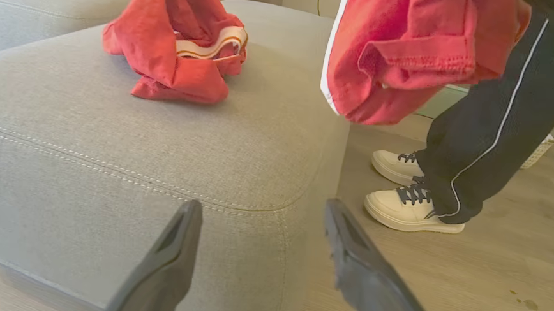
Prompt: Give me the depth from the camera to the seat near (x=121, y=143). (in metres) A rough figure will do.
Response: 0.32

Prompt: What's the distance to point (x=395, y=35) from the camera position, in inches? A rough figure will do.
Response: 9

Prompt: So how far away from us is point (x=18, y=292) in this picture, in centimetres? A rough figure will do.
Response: 50

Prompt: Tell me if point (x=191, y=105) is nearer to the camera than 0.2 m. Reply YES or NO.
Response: NO

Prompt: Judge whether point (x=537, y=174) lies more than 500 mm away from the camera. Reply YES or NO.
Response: YES

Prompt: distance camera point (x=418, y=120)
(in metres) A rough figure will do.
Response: 1.44

